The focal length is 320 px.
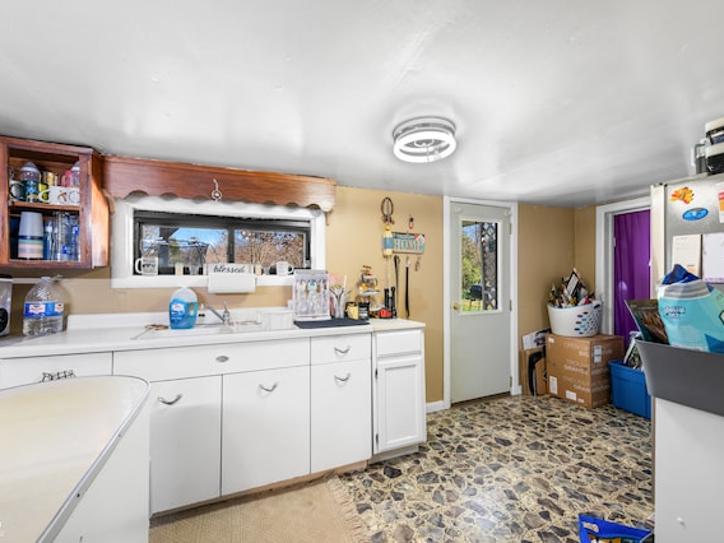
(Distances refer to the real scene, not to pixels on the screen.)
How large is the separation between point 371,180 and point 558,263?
256 centimetres

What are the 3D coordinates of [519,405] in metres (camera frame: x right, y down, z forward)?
(1.59, 1.35, 3.17)

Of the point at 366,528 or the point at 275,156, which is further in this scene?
the point at 275,156

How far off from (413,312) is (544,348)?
1.74 meters

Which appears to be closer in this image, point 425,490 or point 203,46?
point 203,46

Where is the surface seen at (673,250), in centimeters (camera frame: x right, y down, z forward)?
(143, -10, 142)

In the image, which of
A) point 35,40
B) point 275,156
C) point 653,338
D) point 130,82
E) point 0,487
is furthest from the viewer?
point 275,156

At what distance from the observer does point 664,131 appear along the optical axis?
1.74 meters

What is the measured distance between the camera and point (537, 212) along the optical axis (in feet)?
11.8

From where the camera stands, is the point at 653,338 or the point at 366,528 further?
the point at 366,528

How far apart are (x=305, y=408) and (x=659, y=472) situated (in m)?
1.68

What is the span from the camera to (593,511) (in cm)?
173

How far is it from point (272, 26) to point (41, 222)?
189 cm

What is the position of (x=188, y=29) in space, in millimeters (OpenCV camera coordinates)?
(-562, -784, 1065)

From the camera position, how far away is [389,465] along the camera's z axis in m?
2.25

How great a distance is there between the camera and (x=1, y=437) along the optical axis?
0.78 metres

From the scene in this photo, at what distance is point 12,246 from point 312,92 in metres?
1.96

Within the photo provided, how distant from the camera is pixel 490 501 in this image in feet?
6.05

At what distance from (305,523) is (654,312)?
1878 millimetres

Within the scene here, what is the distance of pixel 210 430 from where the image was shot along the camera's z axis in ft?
5.98

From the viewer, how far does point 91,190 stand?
198 cm

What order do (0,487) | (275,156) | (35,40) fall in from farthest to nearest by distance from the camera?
(275,156) → (35,40) → (0,487)

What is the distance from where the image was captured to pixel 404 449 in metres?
2.36
